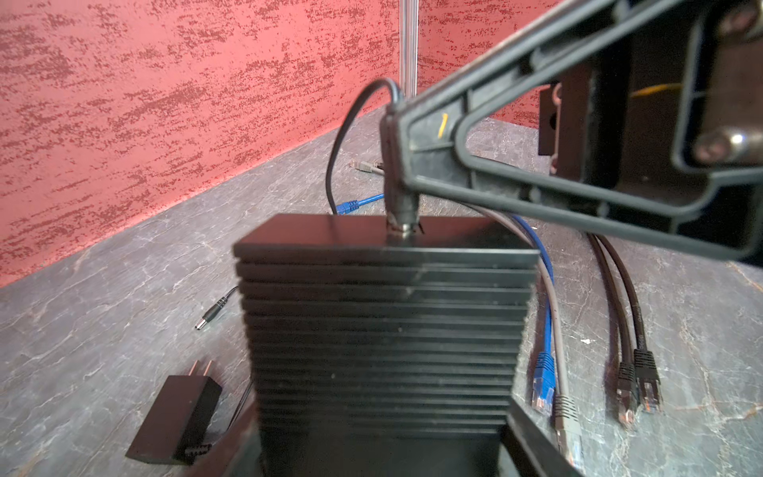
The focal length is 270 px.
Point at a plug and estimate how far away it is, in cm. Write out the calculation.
Location: (173, 428)
Opposite edges: (154, 401), (206, 429)
Size in pixels = √((206 − 154)² + (429 − 401)²) = 59 px
Real size ≈ 4.2 cm
Depth = focal length × real size ÷ size in pixels = 270 × 4.2 ÷ 59 = 19.2 cm
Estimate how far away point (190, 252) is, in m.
0.345
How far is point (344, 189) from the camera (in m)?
0.423
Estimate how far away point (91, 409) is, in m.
0.221
